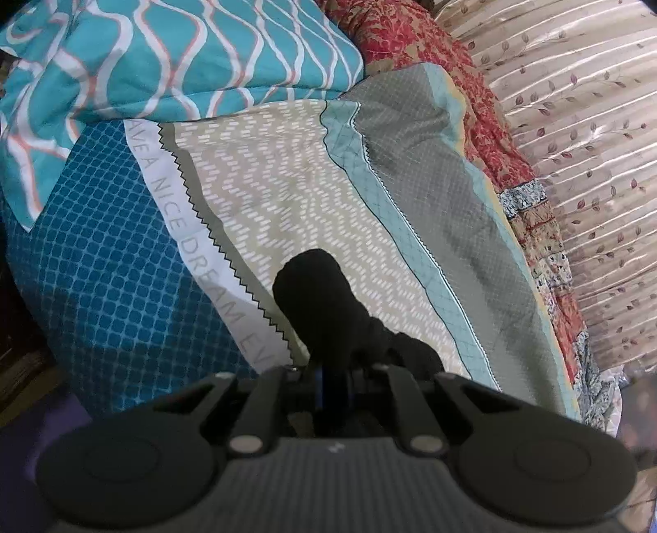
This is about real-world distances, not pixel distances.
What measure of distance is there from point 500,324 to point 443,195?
32.8cm

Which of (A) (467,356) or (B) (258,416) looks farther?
(A) (467,356)

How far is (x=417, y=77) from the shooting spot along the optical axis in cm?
55.8

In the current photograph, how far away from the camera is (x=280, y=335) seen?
0.292 meters

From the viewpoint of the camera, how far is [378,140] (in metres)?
0.561

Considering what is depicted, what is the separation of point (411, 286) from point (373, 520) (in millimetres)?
470

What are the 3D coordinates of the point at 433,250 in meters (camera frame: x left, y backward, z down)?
(-0.189, -0.591, -0.063)

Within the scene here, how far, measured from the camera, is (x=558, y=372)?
0.659 meters

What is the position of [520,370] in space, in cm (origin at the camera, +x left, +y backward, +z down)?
(-45.9, -65.2, 22.3)

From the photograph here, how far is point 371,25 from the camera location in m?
0.483

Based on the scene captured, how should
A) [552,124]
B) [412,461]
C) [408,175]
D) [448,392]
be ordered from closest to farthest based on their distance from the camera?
1. [412,461]
2. [448,392]
3. [408,175]
4. [552,124]

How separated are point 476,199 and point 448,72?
0.371 metres

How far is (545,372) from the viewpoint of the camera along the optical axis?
2.112 ft

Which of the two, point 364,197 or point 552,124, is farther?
point 552,124

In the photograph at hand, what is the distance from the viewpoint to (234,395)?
0.274ft

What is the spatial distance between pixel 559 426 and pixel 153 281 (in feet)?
0.903

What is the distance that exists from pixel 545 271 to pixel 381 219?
75.6cm

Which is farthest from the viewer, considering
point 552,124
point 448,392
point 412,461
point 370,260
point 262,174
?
point 552,124

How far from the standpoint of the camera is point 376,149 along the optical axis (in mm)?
562

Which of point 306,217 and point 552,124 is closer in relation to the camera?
point 306,217

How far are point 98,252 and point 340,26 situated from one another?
64.8 centimetres

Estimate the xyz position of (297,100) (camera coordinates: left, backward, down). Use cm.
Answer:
(6.6, -43.9, -29.9)

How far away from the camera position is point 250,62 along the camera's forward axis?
31.0cm
